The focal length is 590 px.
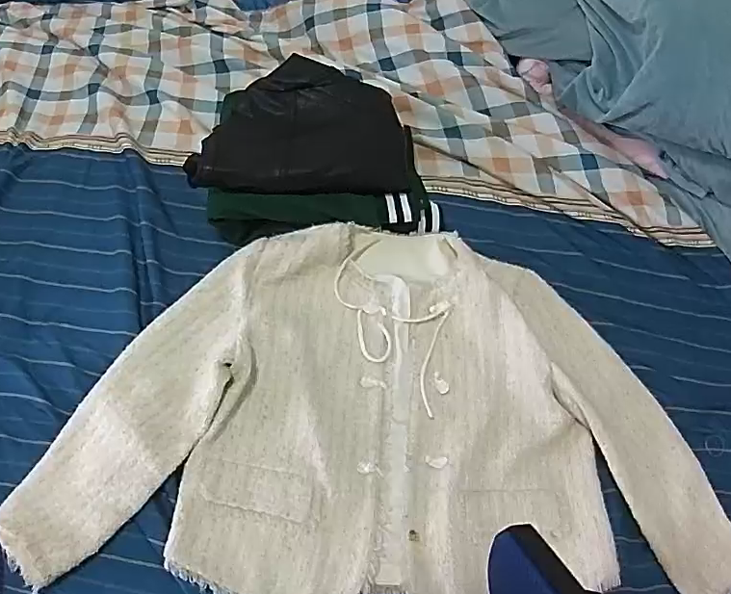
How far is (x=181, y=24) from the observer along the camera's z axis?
1131 mm

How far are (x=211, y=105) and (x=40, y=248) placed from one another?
1.323ft

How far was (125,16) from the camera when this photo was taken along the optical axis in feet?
3.76

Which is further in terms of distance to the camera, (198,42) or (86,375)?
(198,42)

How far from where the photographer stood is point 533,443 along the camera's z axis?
0.72 meters

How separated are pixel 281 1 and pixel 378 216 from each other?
27.24 inches

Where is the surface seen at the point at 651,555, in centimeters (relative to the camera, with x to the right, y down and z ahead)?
(39.1, 31.6, 65.7)

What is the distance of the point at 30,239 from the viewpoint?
2.625ft

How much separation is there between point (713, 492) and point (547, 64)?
787mm

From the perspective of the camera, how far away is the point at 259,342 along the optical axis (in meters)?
0.75

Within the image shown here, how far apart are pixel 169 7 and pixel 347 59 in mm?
440

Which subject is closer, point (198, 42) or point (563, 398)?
point (563, 398)

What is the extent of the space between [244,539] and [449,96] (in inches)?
32.24

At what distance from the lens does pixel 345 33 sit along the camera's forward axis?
111.2 cm

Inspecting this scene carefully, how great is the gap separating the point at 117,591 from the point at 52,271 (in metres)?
0.47

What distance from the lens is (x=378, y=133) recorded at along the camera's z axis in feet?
2.77

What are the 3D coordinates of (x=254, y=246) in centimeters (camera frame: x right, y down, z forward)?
(-15.2, -7.1, 81.5)

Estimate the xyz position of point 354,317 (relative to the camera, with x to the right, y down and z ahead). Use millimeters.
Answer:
(-14, 27, 794)

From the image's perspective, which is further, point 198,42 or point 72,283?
point 198,42

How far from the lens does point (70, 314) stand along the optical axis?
74.2 centimetres

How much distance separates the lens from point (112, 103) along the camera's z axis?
973mm
